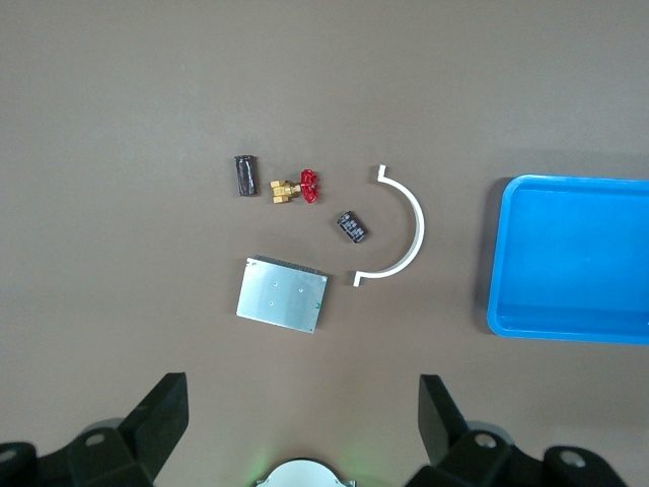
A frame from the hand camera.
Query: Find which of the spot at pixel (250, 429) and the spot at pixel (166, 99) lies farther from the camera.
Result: The spot at pixel (250, 429), it's more distant.
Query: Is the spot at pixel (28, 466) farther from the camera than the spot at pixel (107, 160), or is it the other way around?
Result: The spot at pixel (107, 160) is further.
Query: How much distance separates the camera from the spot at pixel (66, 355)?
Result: About 696 mm.
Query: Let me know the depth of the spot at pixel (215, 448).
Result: It's roughly 723 mm from the lens.
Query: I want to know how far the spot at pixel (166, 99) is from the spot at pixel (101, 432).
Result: About 617 mm, straight-line.
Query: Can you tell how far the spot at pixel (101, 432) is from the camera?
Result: It's about 107 mm away.
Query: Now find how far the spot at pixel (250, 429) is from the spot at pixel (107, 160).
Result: Straight line: 528 mm.
